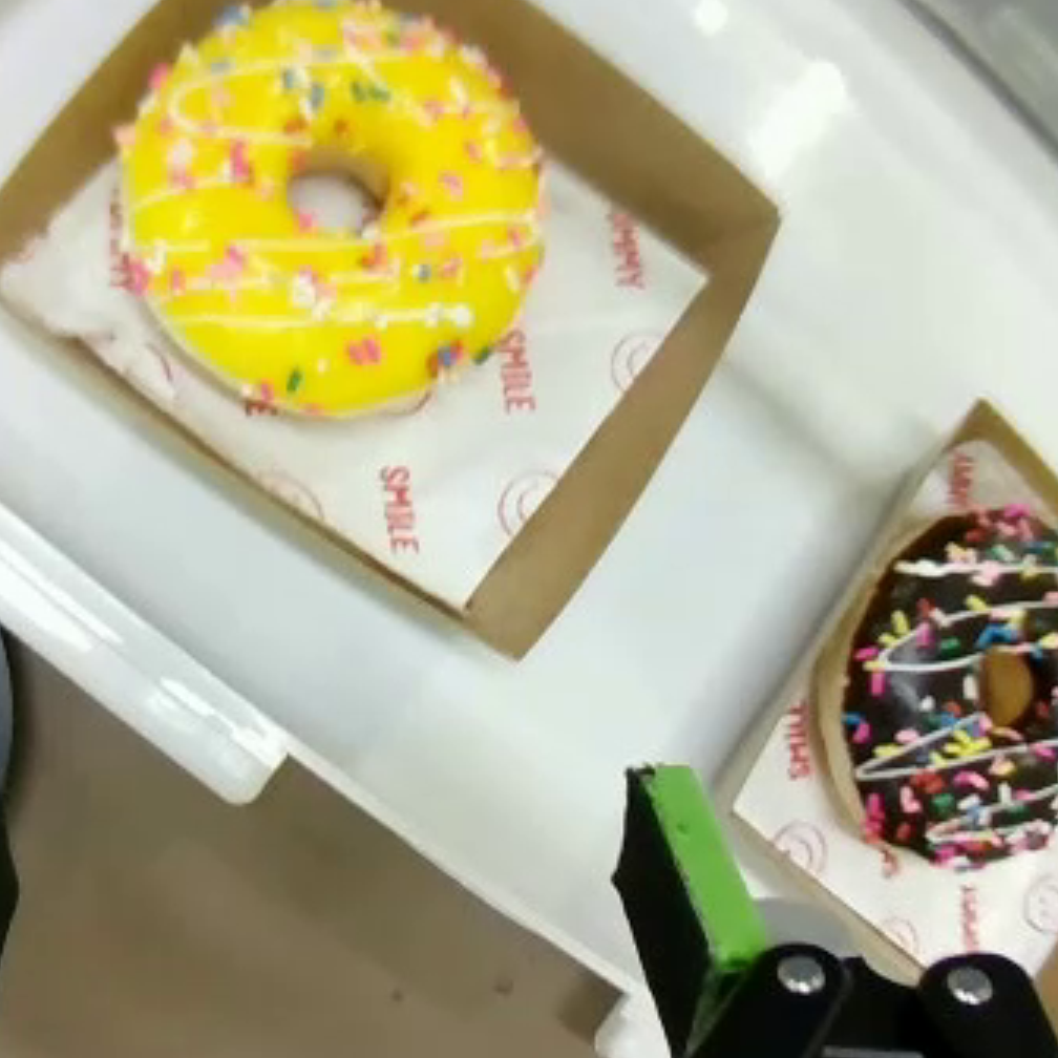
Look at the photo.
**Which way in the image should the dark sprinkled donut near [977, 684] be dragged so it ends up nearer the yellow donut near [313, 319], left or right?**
Left

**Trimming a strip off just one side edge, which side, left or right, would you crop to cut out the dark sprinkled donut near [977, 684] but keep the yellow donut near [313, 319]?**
Right

